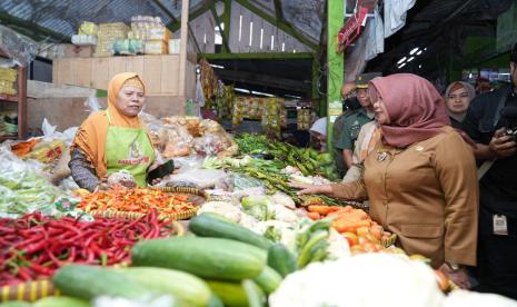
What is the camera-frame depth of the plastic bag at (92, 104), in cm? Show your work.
Edges: (88, 96), (96, 112)
Actual size parallel to the image plane ≈ 28.5 cm
Apparent size = √((96 − 88)² + (112 − 96)²) = 18 px
Focal length ≈ 410 px
Depth = focal length × actual size ÷ apparent size = 410 × 28.5 ÷ 18 = 649.2 cm
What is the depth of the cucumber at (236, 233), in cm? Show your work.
Edges: (188, 225), (273, 243)
Actual size parallel to the image plane ≈ 33.9 cm
Apparent size = √((273 − 188)² + (243 − 225)²) = 87 px
Depth = focal length × actual size ÷ apparent size = 410 × 33.9 ÷ 87 = 159.8 cm
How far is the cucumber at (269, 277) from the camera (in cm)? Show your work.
Edges: (259, 271), (277, 287)
Actual size parallel to the image plane ≈ 7.8 cm
Apparent size = √((277 − 259)² + (287 − 271)²) = 24 px
Depth = focal length × actual size ÷ apparent size = 410 × 7.8 ÷ 24 = 133.2 cm
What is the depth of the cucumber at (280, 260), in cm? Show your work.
Edges: (269, 246), (294, 271)
Actual size parallel to the image plane ≈ 11.9 cm
Apparent size = √((294 − 269)² + (271 − 246)²) = 35 px
Depth = focal length × actual size ÷ apparent size = 410 × 11.9 ÷ 35 = 139.4 cm
